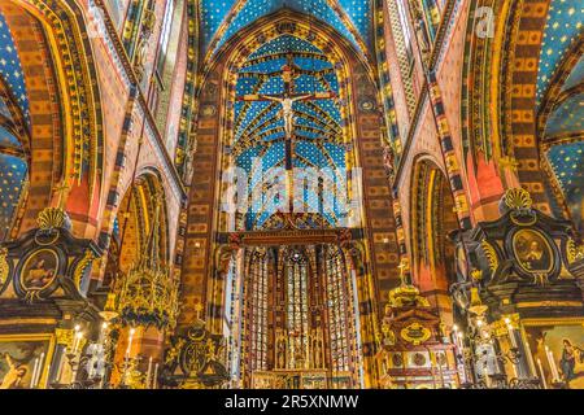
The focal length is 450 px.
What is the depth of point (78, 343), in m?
7.096
